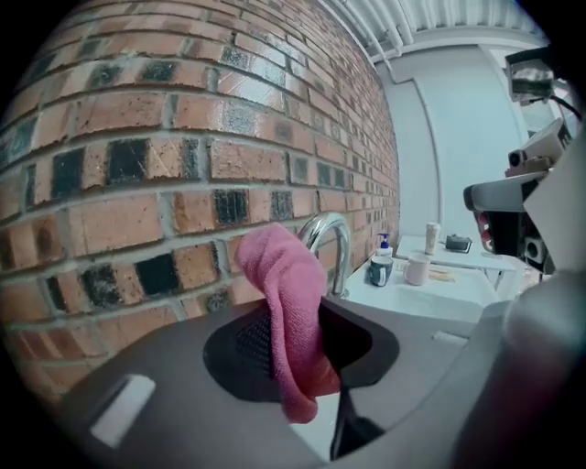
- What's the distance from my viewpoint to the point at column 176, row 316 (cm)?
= 12.3
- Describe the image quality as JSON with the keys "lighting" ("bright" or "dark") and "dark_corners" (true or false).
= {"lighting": "bright", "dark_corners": true}
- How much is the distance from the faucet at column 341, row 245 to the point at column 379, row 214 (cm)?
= 53.6
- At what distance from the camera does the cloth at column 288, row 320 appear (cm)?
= 7.4
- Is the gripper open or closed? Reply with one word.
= Closed
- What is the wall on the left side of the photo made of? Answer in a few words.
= Bricks with pale mortar
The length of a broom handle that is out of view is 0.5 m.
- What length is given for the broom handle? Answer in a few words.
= 0.5 m
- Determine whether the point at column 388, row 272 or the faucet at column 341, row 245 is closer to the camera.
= faucet at column 341, row 245
